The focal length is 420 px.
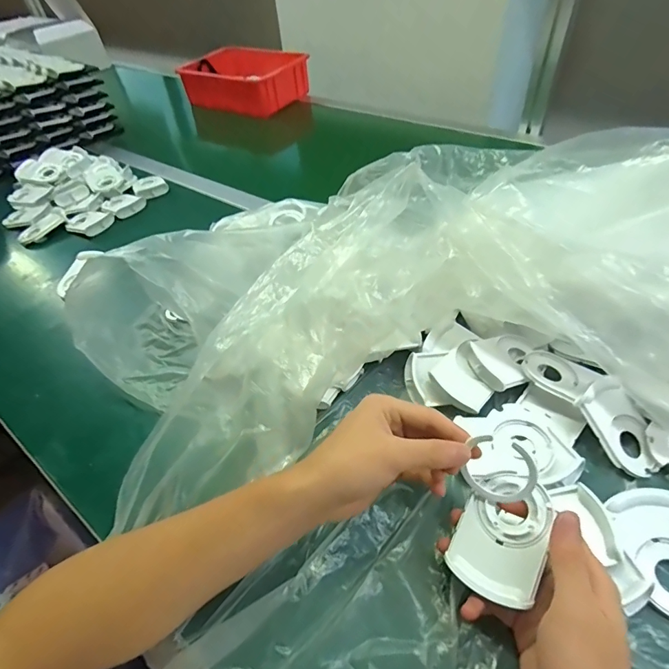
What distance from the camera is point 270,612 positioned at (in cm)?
29.6

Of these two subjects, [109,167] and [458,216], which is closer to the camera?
[458,216]

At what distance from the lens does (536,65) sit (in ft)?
2.49

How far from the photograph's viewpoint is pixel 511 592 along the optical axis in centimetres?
26.7

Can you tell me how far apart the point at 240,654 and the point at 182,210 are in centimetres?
70.0

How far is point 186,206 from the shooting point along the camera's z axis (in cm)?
77.8

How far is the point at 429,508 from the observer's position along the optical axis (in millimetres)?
341

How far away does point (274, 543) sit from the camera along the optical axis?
0.954 ft

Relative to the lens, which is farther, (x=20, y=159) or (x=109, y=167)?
(x=20, y=159)

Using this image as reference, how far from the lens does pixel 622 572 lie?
29.5 centimetres

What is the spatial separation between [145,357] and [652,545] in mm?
511

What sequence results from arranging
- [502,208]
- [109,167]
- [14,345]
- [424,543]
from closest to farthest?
[424,543], [502,208], [14,345], [109,167]

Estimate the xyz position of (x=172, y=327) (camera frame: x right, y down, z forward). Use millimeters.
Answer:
(-204, -9, 523)

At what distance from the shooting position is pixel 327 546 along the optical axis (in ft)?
1.05

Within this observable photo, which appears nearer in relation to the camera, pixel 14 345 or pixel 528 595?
pixel 528 595

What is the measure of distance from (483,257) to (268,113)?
2.778 ft

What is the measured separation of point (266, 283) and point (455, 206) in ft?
0.63

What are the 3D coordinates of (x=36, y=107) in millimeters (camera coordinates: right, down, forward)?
(-641, -488, 895)

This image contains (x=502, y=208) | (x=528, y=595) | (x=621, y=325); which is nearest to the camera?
(x=528, y=595)

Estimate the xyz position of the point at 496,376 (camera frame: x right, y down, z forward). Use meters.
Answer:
(0.155, 0.040, 0.397)

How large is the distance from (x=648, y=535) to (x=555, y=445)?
0.281ft

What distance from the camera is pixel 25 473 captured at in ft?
4.50

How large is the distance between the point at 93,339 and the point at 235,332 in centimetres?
21.6
